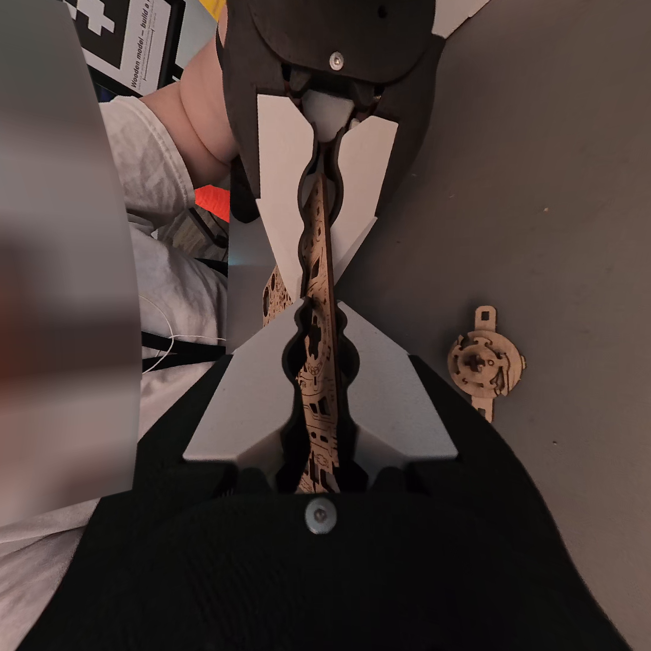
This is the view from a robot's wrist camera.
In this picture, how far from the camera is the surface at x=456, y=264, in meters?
Looks like 0.152 meters.

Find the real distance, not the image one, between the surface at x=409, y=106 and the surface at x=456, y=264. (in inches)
~3.1 inches

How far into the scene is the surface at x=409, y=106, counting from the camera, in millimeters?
Around 122 millimeters.

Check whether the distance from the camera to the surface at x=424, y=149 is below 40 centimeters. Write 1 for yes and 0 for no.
1

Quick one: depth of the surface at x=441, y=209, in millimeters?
About 163 millimeters.

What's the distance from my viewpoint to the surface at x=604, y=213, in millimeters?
The camera is 111 millimeters from the surface at x=604, y=213.

